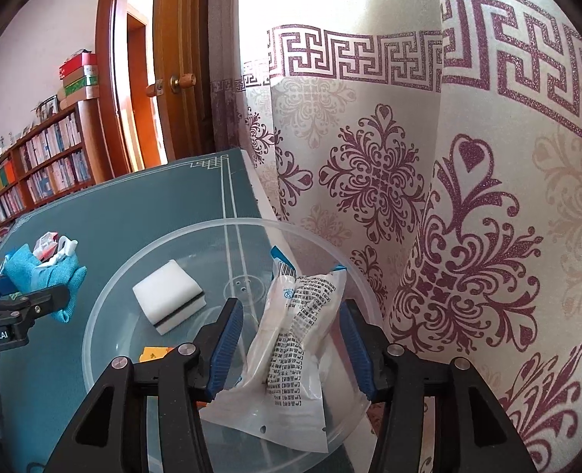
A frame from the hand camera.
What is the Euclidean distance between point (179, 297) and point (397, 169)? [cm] 21 cm.
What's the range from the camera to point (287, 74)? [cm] 16 cm.
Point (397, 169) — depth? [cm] 19 cm.
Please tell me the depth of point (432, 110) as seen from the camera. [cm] 13 cm.
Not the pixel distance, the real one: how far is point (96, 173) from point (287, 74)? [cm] 152 cm.
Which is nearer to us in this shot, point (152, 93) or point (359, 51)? Point (359, 51).
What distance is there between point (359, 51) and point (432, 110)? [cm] 9 cm.
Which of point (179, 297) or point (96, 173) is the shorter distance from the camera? Point (179, 297).
